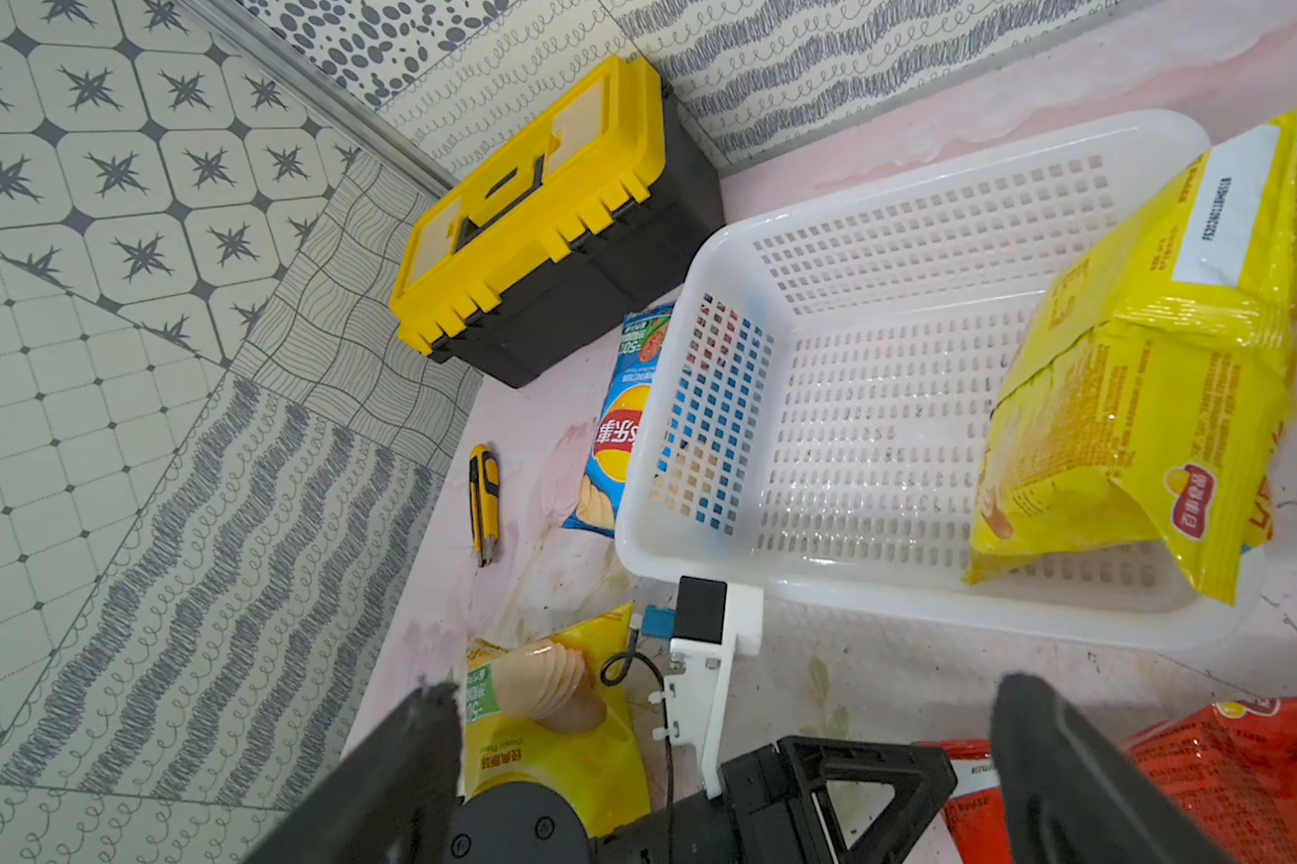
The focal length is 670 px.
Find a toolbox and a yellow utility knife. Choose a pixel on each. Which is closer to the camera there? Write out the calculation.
Toolbox: at (572, 230), depth ≈ 62.8 cm
Yellow utility knife: at (486, 479), depth ≈ 75.0 cm
Compare the depths: 62.8 < 75.0
Answer: toolbox
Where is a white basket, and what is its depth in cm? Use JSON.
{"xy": [857, 305], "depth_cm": 53.9}
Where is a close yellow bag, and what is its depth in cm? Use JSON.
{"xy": [1148, 404], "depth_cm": 22.9}
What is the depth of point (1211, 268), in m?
0.236
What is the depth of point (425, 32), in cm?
74.2
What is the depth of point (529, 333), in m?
0.740
